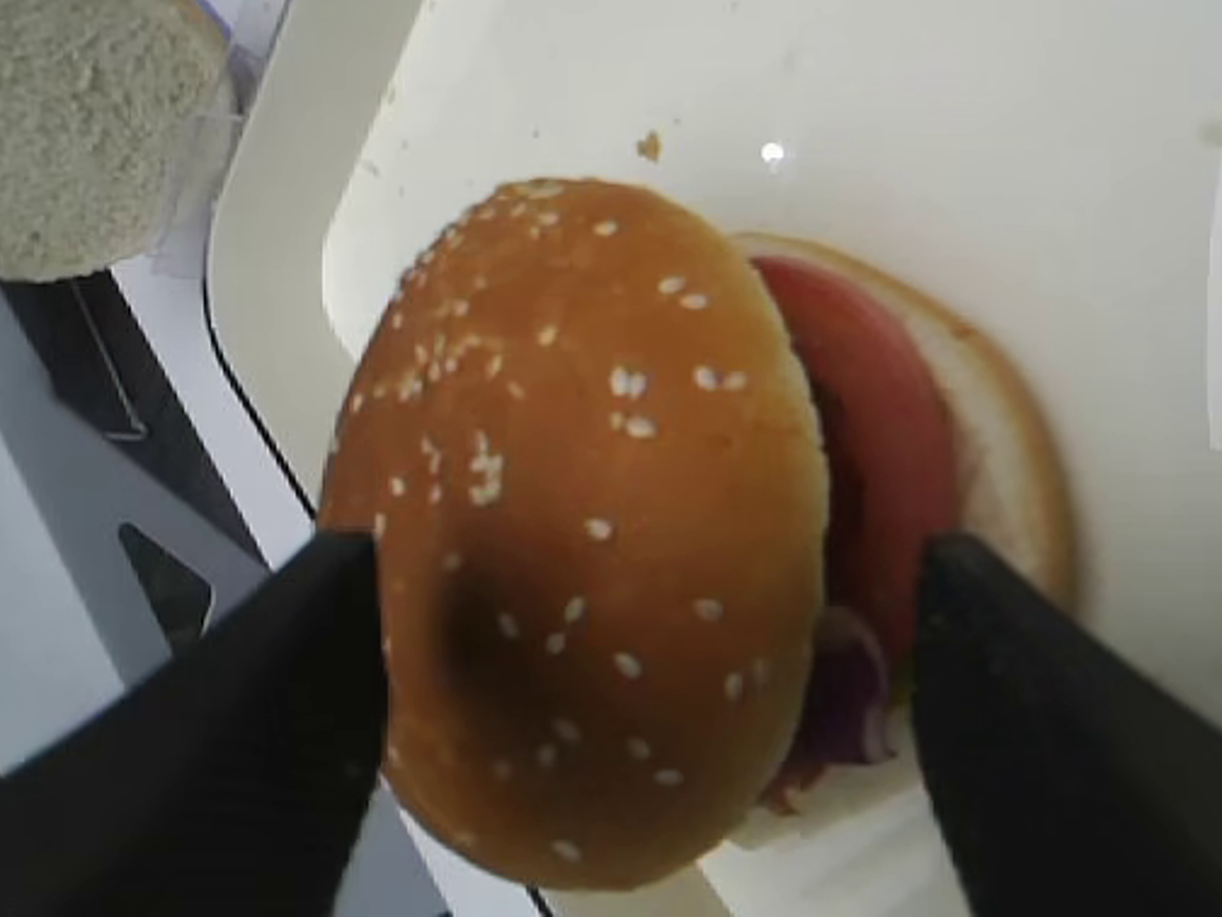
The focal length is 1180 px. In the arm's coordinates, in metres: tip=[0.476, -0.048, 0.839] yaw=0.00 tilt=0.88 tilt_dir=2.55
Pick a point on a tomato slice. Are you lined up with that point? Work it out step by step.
Tomato slice: at (864, 411)
Where the gripper would land, going straight down: (649, 626)
Gap right in the picture ≈ -0.002 m
Gap up in the picture ≈ 0.021 m
Picture right, in the arm's axes = (cos(yaw), sin(yaw)) = (cos(0.00), sin(0.00)) = (1.000, 0.000)
Picture up, in the arm's axes = (-sin(yaw), cos(yaw)) = (0.000, 1.000)
Move = gap right × picture right + gap up × picture up = -0.002 × (1.000, 0.000) + 0.021 × (0.000, 1.000) = (-0.002, 0.021) m
Goal = tip + move = (0.476, -0.048) + (-0.002, 0.021) = (0.474, -0.027) m
Distance to move = √((-0.002)² + 0.021²) = 0.021 m
Lined up (within 0.02 m)? 0.021 ≥ 0.02, so no
